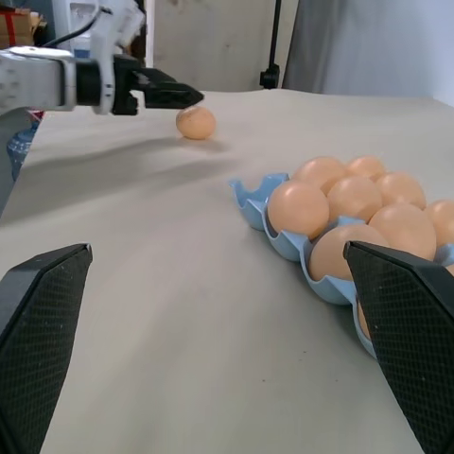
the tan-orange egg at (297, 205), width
42 millimetres
